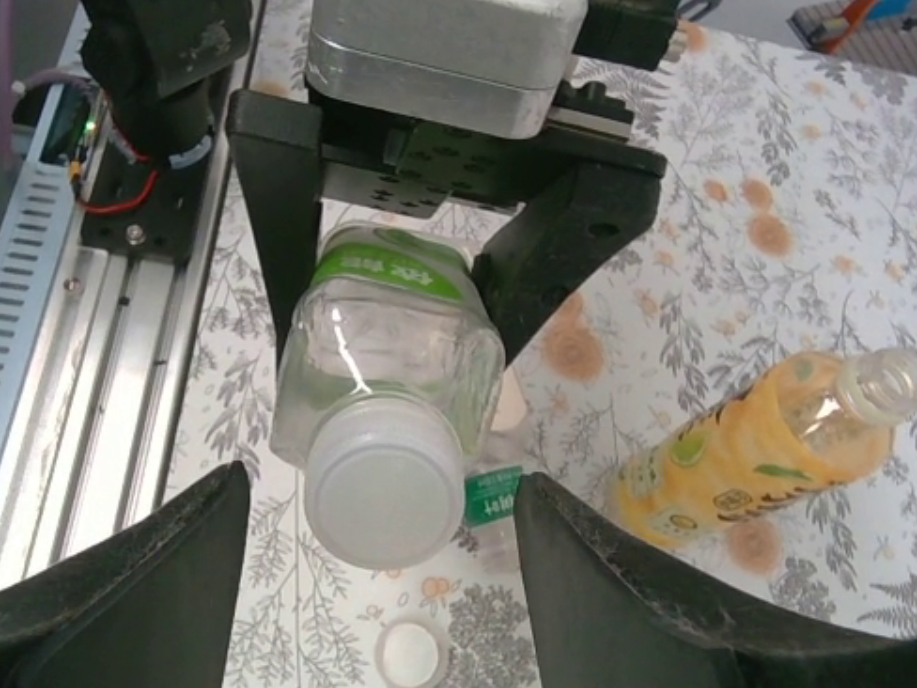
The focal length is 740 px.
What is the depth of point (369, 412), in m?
0.15
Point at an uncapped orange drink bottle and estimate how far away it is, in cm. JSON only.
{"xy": [761, 437], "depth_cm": 33.4}
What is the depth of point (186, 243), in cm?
48.8
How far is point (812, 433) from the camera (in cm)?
31.6
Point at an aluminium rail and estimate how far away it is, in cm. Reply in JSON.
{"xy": [29, 376], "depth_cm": 43.9}
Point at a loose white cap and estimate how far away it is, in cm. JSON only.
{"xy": [410, 651], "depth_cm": 42.0}
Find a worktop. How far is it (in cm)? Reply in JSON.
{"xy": [837, 170], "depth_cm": 64.5}
